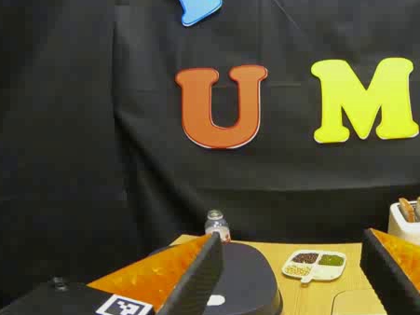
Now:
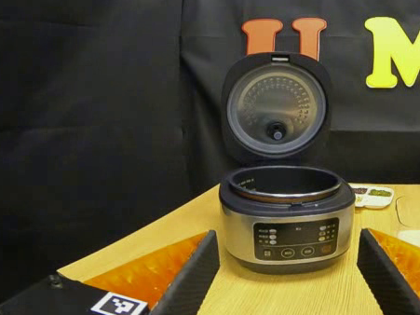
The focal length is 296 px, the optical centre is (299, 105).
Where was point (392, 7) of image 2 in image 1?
[342, 46]
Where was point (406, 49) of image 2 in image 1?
[359, 96]
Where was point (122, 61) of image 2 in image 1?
[51, 126]
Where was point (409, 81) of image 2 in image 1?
[363, 133]
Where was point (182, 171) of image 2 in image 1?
[132, 236]
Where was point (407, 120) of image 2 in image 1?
[363, 175]
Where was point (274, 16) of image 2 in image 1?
[209, 64]
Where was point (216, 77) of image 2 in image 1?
[152, 137]
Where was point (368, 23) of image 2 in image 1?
[315, 68]
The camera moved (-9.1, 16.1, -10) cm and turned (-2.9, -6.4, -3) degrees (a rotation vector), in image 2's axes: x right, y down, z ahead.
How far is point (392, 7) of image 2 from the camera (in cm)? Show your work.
Same point in image 1: (342, 46)
Lens distortion: too large to triangulate
Depth by eye ≈ 102.9 cm
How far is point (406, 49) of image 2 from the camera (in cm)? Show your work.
Same point in image 1: (359, 96)
Lens distortion: too large to triangulate
Depth by eye ≈ 101.4 cm
